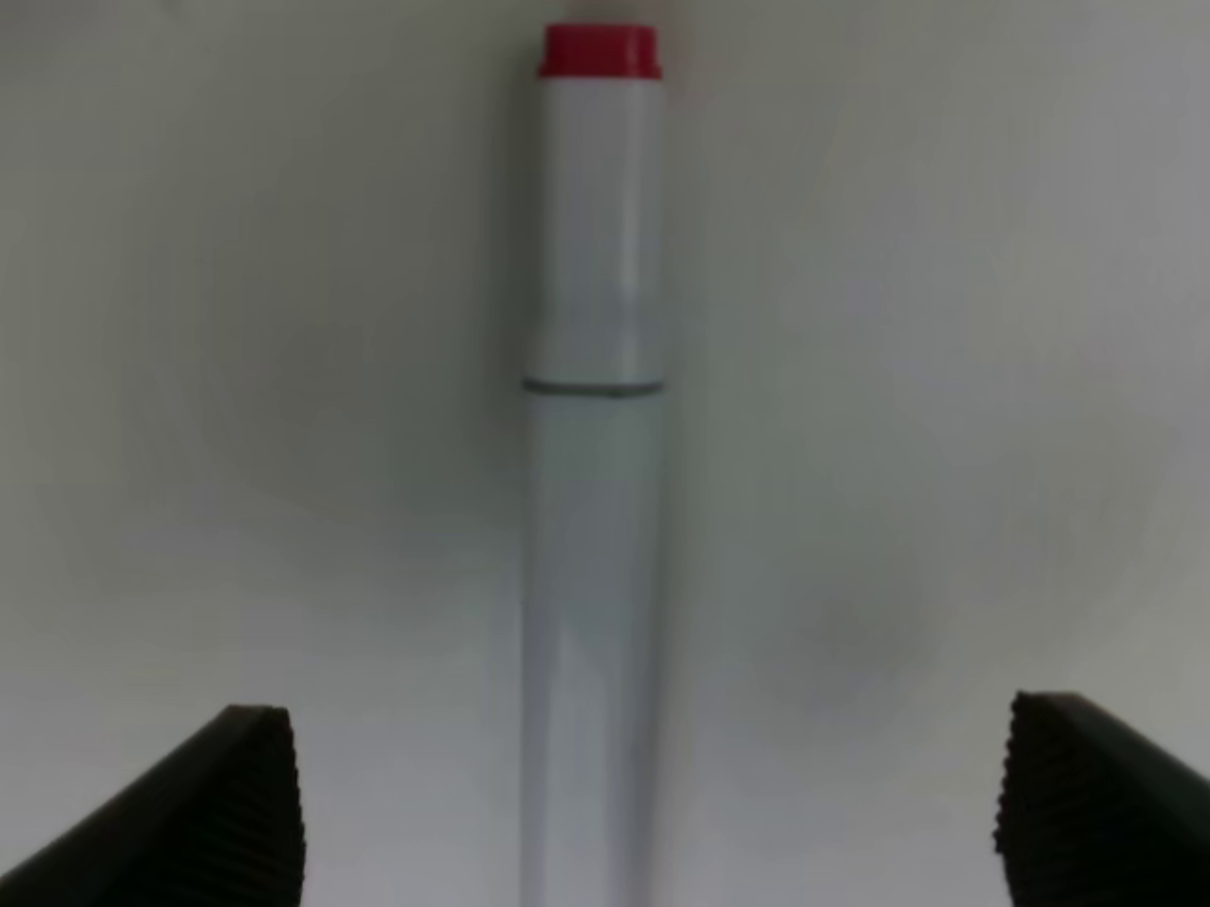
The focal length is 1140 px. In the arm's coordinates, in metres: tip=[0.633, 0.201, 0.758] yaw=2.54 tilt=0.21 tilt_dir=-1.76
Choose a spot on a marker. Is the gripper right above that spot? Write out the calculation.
Marker: at (596, 378)
Going straight down, the gripper lands at: (654, 674)
Gap right in the image: about -0.007 m
Gap up in the image: about 0.038 m
Image right, in the arm's axes = (cos(yaw), sin(yaw)) = (cos(2.54), sin(2.54)) = (-0.824, 0.566)
Image up, in the arm's axes = (-sin(yaw), cos(yaw)) = (-0.566, -0.824)
Move = gap right * image right + gap up * image up = -0.007 * (-0.824, 0.566) + 0.038 * (-0.566, -0.824) = (-0.016, -0.035) m
Goal = tip + move = (0.633, 0.201) + (-0.016, -0.035) = (0.617, 0.166) m
Distance to move = sqrt((-0.016)^2 + (-0.035)^2) = 0.038 m
Lined up (within 0.02 m)? 0.038 >= 0.02, so no
